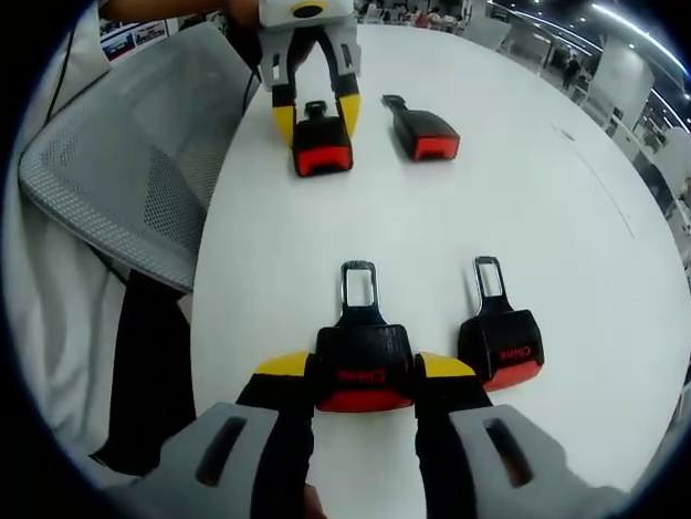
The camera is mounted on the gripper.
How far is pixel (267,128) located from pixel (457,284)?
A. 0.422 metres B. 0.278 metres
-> B. 0.278 metres
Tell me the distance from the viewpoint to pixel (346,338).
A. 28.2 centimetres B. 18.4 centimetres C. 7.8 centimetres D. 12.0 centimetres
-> D. 12.0 centimetres
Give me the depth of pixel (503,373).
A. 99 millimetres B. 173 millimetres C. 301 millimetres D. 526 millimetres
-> A. 99 millimetres
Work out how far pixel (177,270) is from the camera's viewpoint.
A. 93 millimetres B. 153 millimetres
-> B. 153 millimetres
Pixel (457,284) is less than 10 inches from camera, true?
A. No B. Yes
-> B. Yes
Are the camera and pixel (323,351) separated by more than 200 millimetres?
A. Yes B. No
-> B. No
